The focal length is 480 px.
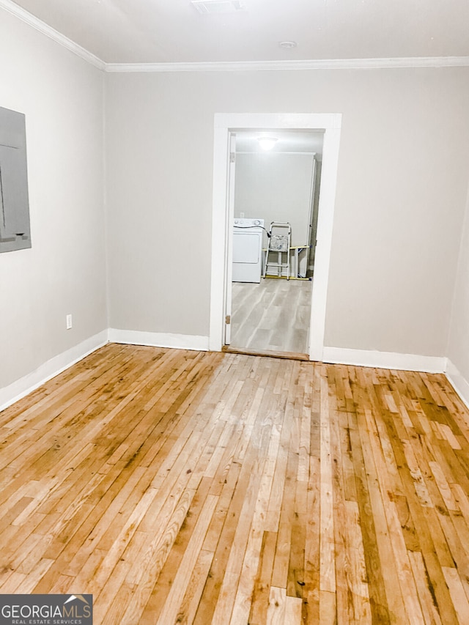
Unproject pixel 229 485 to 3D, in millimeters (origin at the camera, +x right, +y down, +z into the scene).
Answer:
(-28, 890, 2461)

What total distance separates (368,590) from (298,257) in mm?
7663

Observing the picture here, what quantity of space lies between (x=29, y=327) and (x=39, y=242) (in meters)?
0.62

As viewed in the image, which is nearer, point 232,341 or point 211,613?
point 211,613

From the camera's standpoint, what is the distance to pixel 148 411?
3.26 meters

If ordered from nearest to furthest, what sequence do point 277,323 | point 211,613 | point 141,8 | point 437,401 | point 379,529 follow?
1. point 211,613
2. point 379,529
3. point 141,8
4. point 437,401
5. point 277,323

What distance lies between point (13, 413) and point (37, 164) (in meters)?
1.72

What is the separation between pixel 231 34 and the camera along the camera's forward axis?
10.7 ft

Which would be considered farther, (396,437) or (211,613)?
(396,437)

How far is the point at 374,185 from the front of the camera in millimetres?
3982

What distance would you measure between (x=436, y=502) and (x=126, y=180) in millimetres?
3561

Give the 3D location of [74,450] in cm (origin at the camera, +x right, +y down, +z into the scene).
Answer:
(-91, 79, 272)

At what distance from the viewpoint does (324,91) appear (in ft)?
12.8

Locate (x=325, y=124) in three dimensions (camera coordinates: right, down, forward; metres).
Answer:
(0.75, -1.56, 3.96)

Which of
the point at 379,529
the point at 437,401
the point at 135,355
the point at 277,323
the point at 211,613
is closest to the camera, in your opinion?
the point at 211,613

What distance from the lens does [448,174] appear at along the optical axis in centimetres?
386

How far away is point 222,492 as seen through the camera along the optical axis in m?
2.40

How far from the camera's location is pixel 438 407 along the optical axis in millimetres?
3492

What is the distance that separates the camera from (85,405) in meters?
3.31

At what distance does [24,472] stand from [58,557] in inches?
27.9

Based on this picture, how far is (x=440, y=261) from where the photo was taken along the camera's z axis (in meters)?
4.01

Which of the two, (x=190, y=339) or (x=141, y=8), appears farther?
(x=190, y=339)

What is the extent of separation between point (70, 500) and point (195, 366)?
1.97 metres
